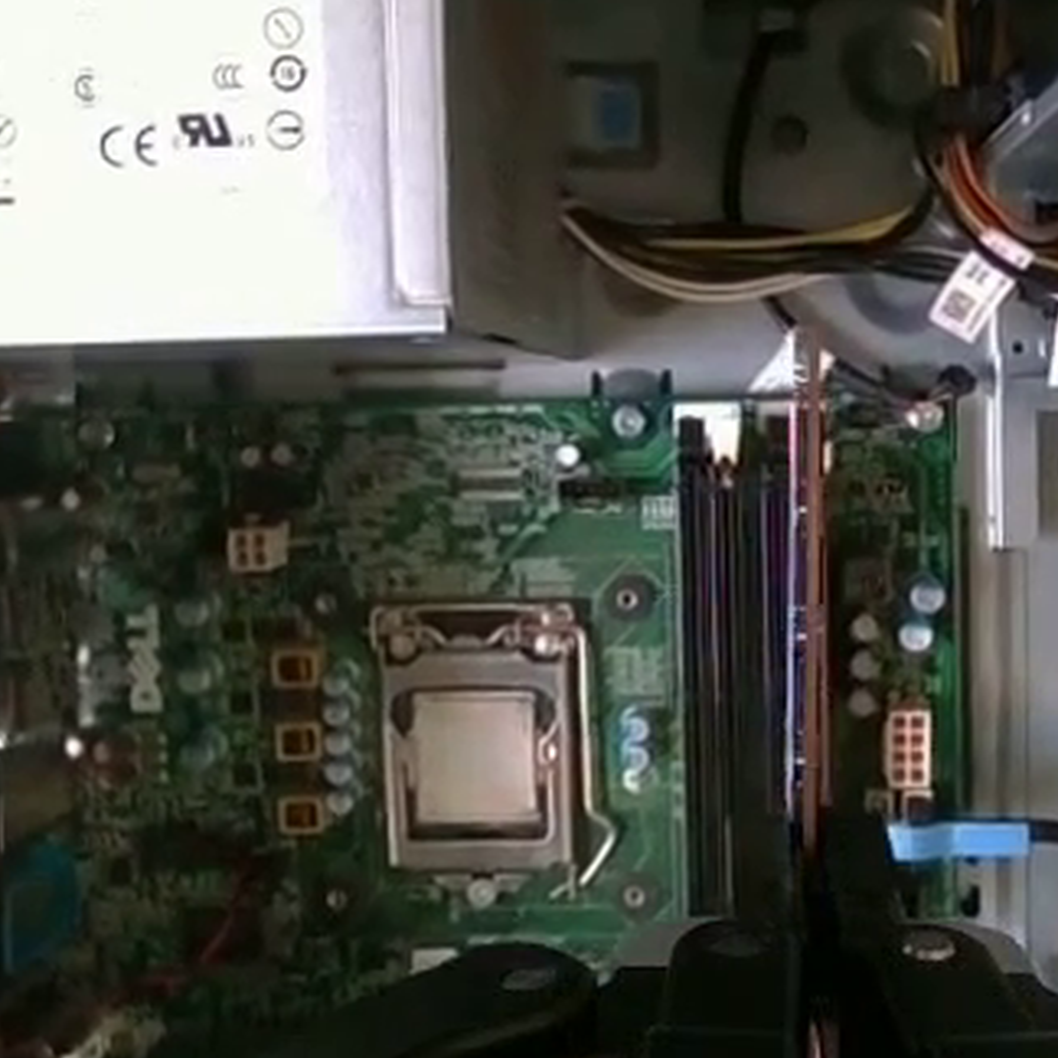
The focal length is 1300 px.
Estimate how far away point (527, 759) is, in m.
0.317
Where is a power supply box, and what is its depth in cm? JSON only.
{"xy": [66, 40], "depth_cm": 17.3}
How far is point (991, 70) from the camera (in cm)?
26.8
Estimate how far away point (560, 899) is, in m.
0.323
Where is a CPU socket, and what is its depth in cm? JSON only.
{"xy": [481, 677], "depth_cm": 31.7}
